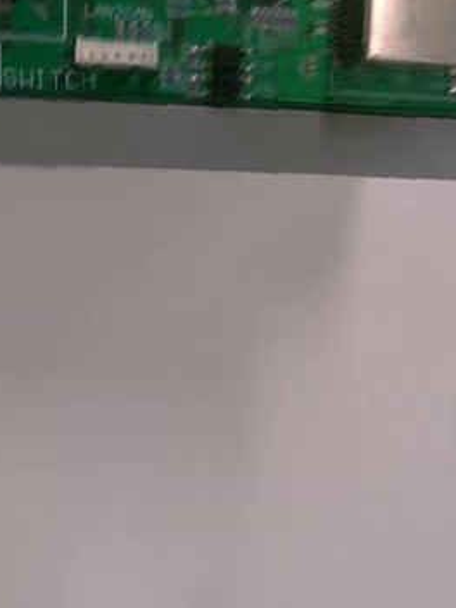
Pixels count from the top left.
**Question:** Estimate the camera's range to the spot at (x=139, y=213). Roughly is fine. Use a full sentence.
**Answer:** The camera depth at the spot at (x=139, y=213) is 24 cm.

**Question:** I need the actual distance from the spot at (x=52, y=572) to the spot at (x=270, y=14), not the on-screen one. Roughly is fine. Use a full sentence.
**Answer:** Measured point to point, the spot at (x=52, y=572) and the spot at (x=270, y=14) are 22 cm apart.

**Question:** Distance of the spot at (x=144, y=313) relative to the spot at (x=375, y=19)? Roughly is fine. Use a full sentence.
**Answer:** distance from the spot at (x=375, y=19) to the spot at (x=144, y=313) is roughly 17 cm

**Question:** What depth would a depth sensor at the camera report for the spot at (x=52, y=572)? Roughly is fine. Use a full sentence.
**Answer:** The z-distance from the camera to the spot at (x=52, y=572) is 26 cm.

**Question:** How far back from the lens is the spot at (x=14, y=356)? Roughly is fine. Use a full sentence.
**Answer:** Along the camera's viewing axis, the spot at (x=14, y=356) is 25 cm out.

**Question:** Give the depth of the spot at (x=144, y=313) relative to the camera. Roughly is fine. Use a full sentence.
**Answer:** The spot at (x=144, y=313) is at a depth of 25 cm.

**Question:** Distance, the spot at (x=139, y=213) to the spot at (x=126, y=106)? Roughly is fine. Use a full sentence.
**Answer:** In the real scene, the spot at (x=139, y=213) and the spot at (x=126, y=106) are separated by 13 cm, point to point.

